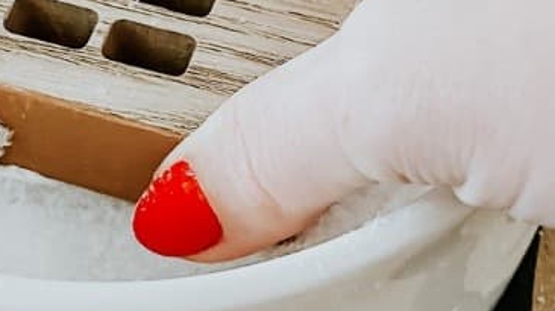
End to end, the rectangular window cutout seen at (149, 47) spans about 1.4 centimeters.
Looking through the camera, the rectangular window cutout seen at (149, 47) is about 34.3 centimeters away.
